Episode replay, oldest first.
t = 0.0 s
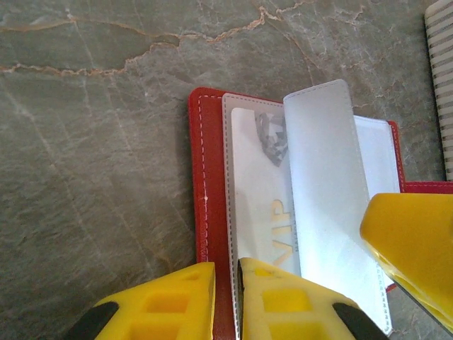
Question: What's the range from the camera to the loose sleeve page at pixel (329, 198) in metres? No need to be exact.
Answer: 0.11

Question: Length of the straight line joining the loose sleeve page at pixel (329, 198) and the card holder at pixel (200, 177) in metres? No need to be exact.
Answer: 0.05

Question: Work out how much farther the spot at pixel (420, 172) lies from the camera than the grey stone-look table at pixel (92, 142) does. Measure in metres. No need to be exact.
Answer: 0.13

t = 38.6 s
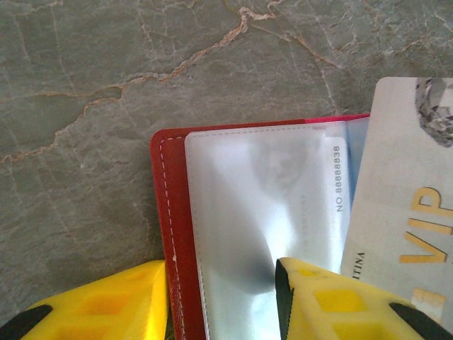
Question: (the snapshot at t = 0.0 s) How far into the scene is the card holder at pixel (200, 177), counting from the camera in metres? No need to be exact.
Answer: 0.10

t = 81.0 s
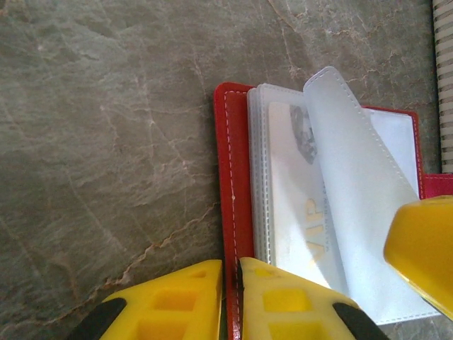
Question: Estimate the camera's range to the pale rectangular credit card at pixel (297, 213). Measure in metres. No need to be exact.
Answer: 0.10

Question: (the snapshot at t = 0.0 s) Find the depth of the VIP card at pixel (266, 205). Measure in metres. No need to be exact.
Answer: 0.11

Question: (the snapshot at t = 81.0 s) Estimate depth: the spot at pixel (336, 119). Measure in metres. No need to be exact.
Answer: 0.11

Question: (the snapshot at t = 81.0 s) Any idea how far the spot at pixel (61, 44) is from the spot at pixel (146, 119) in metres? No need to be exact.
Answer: 0.03

